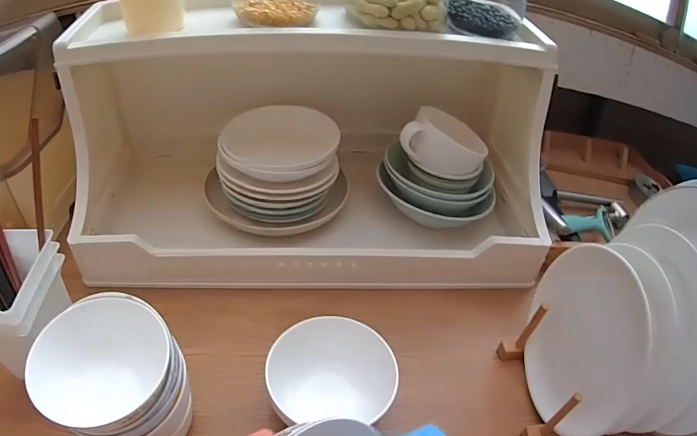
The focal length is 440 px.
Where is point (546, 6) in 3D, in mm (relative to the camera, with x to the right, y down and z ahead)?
(343, -347, 613)

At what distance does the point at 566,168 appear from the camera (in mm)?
725

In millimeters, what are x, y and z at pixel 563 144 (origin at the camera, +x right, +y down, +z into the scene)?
(402, -143, 739)

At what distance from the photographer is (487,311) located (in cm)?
50.3

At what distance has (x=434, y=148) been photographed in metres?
0.529

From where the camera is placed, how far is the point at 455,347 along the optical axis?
45.6 centimetres

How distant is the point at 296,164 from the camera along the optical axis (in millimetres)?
519

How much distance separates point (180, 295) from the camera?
44.9 centimetres

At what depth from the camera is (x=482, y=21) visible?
0.463 m

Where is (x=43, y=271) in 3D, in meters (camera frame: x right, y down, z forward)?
(-0.247, 0.038, 0.296)

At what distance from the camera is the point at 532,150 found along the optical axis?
525mm

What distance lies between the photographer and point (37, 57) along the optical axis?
17.47 inches
